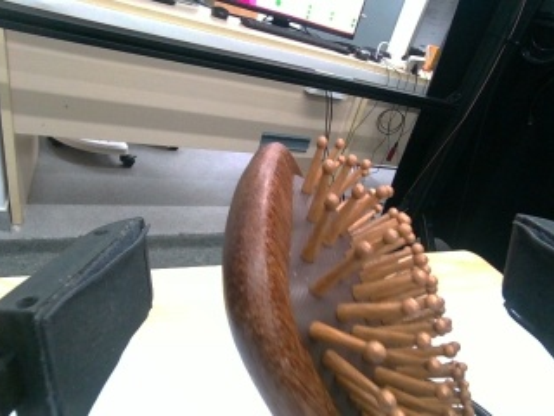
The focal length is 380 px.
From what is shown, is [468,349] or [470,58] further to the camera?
[470,58]

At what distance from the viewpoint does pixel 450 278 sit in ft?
1.596

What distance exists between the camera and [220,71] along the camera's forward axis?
1.223 m

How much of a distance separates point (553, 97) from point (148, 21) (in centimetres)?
125.9

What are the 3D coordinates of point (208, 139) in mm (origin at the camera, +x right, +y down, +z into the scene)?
(-244, -244, 1352)

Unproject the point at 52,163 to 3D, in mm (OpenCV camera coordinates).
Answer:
(-944, -186, 1603)

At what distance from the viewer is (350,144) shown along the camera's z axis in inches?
61.83

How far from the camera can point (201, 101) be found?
1262mm

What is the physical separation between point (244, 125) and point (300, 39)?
0.393 m

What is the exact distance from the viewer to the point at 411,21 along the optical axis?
4.338 meters

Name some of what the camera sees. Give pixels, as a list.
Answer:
- hairbrush (310, 293)

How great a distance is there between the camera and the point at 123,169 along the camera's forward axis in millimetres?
1715

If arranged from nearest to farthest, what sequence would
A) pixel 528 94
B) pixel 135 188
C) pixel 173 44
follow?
1. pixel 173 44
2. pixel 528 94
3. pixel 135 188

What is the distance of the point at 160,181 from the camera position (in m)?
1.708

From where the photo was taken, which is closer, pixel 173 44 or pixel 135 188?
pixel 173 44

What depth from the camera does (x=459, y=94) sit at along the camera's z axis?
123.6cm

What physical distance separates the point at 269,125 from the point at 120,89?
51.4 cm

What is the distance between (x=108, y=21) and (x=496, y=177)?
1.356 metres
